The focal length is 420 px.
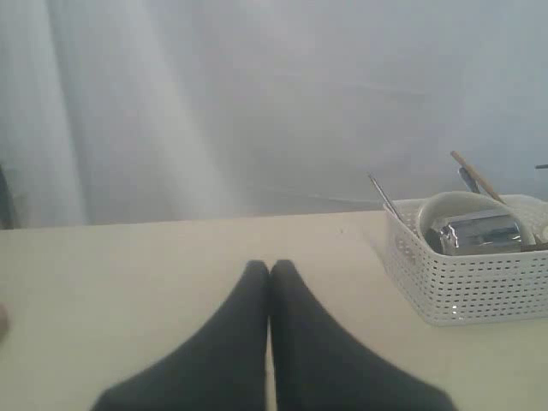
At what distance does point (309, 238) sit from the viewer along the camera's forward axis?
2.160 feet

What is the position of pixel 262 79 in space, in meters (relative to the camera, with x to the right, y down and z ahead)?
(-0.019, -0.193, 0.759)

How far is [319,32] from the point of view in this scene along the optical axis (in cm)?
73.1

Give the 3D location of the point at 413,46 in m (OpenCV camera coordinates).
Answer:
(0.251, -0.251, 0.762)

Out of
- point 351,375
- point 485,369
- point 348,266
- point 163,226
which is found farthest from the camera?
point 163,226

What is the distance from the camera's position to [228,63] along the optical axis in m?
0.734

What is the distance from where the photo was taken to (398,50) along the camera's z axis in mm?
762

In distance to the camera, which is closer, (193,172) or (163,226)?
(163,226)

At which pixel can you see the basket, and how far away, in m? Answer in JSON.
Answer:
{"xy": [462, 282], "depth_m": 0.431}

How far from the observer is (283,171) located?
866 mm

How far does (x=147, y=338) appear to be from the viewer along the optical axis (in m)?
0.434

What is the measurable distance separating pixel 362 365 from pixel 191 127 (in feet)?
2.427

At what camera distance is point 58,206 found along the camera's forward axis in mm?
778

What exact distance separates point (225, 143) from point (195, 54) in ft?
0.561

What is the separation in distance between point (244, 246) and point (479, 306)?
31.9 centimetres

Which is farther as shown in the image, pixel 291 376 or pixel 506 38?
pixel 506 38

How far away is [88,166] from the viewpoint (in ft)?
2.499

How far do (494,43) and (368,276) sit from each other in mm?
518
